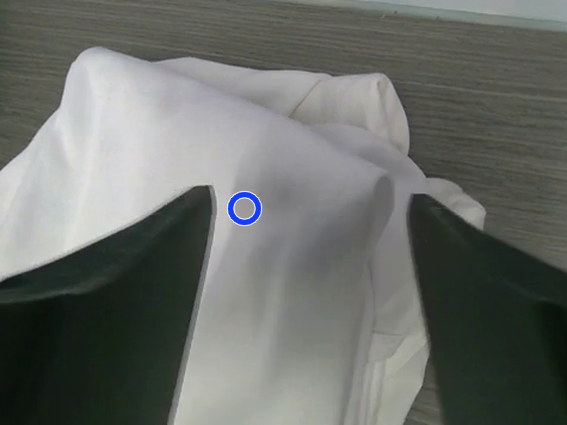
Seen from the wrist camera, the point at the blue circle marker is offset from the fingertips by 2.7 centimetres left.
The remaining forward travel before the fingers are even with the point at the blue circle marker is 2.1 centimetres.
